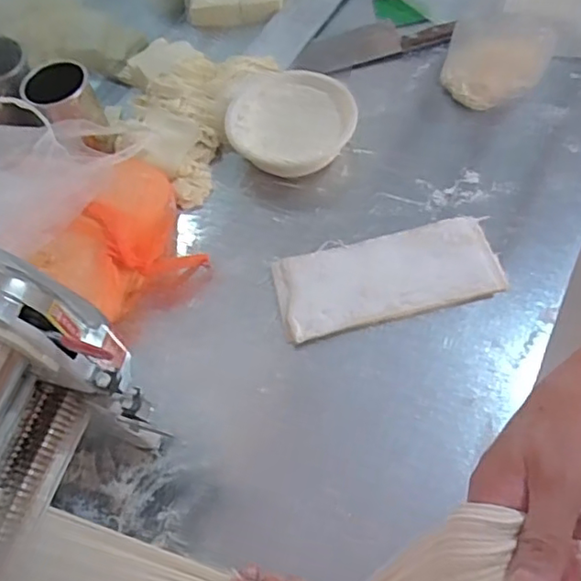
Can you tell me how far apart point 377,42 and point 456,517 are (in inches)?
36.30

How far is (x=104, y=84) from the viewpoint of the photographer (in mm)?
1082

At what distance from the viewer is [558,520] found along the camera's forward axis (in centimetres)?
32.0

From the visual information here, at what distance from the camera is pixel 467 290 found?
31.01 inches

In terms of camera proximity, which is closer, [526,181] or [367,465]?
[367,465]

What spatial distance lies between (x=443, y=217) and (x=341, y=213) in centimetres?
14.8

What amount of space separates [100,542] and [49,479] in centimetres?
7.2

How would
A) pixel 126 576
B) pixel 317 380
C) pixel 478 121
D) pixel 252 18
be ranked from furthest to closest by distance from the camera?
pixel 252 18
pixel 478 121
pixel 317 380
pixel 126 576

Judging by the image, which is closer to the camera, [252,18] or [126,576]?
[126,576]

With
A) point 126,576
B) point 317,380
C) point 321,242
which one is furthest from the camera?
point 321,242

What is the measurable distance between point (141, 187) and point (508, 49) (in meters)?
0.625

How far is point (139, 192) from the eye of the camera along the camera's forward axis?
0.862 m

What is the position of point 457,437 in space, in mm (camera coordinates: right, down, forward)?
(195, 171, 705)

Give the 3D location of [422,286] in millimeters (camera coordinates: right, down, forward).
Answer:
(174, -6, 786)

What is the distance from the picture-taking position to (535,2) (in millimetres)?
963

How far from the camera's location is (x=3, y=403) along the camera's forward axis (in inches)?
18.62

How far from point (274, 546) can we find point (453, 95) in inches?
28.98

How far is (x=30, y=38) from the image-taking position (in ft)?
3.424

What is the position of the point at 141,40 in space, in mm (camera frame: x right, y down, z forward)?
(-271, -455, 1079)

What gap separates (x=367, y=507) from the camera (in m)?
0.677

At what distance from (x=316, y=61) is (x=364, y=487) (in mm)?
731

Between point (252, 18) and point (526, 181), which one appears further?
point (252, 18)

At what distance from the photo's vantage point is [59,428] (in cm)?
54.3
